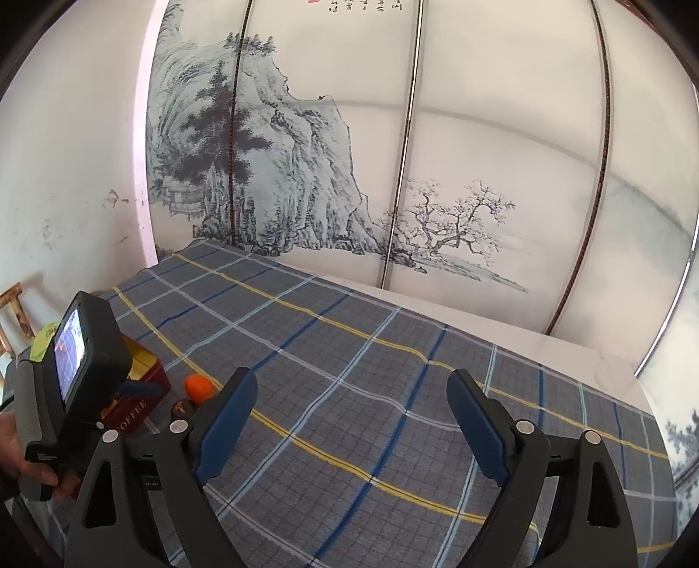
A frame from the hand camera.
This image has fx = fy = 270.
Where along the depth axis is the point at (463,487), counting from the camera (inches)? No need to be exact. The point at (463,487) sits about 9in away.
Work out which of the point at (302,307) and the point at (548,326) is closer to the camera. The point at (302,307) is nearer.
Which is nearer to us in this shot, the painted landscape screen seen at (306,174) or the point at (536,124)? Closer: the point at (536,124)
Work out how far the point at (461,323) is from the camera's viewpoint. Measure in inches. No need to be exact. I'd estimate 20in.
